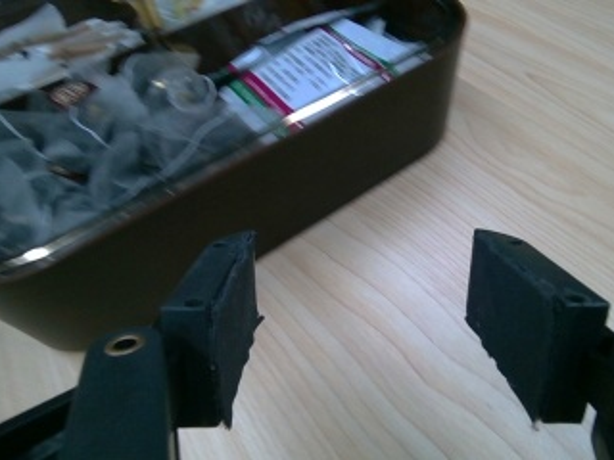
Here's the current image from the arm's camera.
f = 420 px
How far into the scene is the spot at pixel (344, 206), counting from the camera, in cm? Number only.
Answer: 21.5
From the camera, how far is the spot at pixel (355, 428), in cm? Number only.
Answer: 15.5
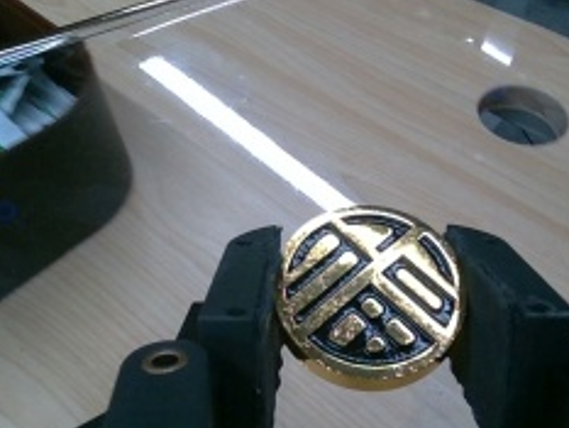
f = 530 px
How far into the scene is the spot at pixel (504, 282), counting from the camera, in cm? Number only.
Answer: 7.8
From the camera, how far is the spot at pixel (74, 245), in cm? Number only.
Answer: 24.8
